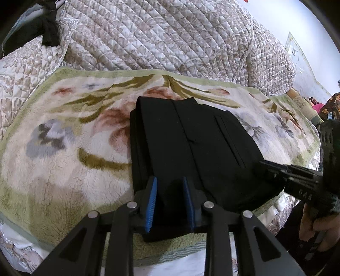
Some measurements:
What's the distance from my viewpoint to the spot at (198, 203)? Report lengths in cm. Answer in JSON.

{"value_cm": 8.0}

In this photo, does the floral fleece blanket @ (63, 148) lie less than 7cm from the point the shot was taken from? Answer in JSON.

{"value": false}

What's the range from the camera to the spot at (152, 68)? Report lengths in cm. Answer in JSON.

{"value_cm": 43.1}

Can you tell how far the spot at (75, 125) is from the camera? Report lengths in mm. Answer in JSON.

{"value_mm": 177}

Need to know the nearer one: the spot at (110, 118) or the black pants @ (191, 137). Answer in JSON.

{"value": "black pants @ (191, 137)"}

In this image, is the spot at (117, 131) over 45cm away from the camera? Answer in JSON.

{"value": false}

